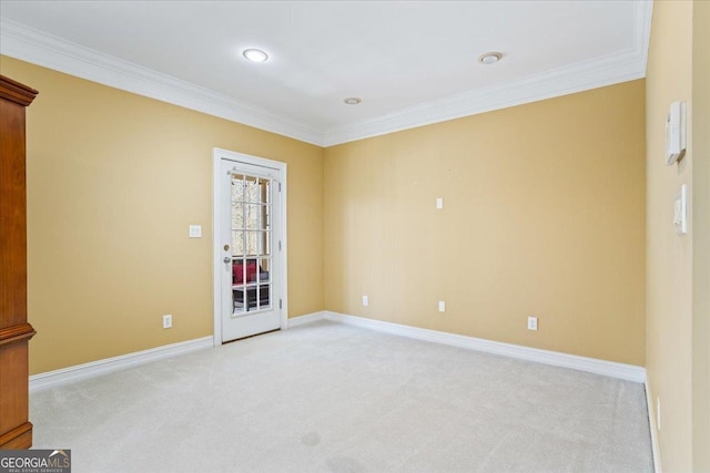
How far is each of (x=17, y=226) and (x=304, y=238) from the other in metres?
3.51

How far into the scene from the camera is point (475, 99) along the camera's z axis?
3.81 meters

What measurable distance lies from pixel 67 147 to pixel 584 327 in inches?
179

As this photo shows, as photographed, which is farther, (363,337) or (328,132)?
(328,132)

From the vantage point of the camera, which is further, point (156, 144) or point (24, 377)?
point (156, 144)

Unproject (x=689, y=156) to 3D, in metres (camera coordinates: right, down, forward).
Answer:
(0.83, -0.20, 0.92)

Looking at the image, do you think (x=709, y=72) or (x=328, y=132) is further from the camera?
(x=328, y=132)

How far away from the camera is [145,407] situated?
250 cm

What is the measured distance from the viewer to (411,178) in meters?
4.38

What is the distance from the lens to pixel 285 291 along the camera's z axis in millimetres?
4750

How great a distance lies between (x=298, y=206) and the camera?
4.95 m

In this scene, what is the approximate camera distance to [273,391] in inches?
109

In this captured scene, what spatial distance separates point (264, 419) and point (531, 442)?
160 centimetres

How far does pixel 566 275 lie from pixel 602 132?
126cm

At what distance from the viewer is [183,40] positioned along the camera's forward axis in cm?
282

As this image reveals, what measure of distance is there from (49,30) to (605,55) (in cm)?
430

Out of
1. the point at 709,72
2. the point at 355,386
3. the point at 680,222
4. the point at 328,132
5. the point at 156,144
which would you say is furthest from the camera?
the point at 328,132

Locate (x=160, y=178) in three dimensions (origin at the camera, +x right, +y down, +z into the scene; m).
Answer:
(-1.87, -0.55, 3.54)

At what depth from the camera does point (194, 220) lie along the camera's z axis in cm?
380

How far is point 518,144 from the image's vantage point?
357 cm

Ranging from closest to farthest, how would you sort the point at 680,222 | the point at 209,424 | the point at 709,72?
the point at 709,72 → the point at 680,222 → the point at 209,424

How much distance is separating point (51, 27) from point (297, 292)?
351 centimetres

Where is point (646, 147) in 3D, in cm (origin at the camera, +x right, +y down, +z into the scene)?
(226, -69, 286)
